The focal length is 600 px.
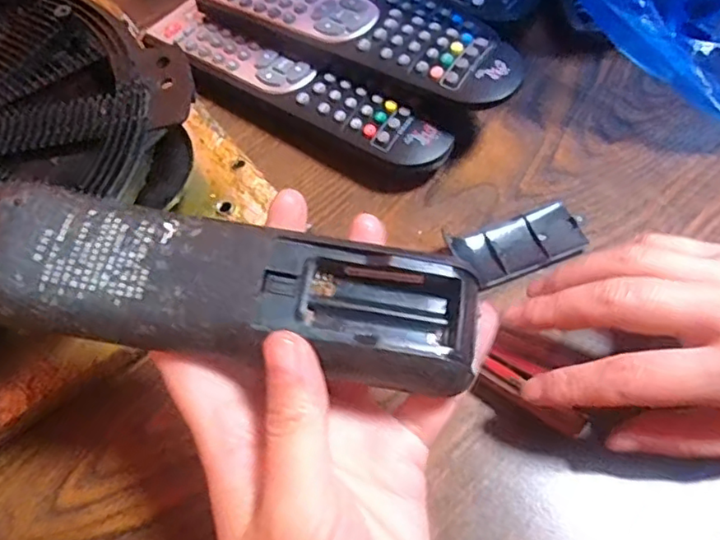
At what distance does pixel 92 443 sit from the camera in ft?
0.858

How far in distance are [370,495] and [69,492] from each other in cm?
14.1

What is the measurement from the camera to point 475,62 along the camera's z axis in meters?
0.297

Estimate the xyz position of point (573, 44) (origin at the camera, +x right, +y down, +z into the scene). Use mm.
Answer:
(128, -135, 355)

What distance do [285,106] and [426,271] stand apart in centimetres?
17.6

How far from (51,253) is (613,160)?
0.898 ft

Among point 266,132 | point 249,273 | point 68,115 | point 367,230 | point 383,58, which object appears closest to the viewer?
point 249,273

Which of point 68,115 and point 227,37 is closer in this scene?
point 68,115

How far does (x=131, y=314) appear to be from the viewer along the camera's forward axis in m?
0.176

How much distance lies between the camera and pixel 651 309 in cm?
20.6

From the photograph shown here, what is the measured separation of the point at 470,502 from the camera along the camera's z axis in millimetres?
244

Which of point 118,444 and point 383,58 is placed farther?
point 383,58

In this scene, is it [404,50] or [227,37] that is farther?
[227,37]

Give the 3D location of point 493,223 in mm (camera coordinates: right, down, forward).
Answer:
(68, -24, 305)

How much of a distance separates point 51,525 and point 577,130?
317 millimetres

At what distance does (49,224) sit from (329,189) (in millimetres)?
161

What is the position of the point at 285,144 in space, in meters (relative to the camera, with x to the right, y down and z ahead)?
(-0.041, -0.070, 0.337)

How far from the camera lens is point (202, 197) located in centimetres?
31.4

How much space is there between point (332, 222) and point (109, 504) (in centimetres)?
15.9

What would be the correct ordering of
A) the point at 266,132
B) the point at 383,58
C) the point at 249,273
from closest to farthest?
1. the point at 249,273
2. the point at 383,58
3. the point at 266,132

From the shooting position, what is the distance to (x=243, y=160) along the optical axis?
0.328 metres

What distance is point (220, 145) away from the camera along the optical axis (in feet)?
1.094

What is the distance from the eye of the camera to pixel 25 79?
291 mm
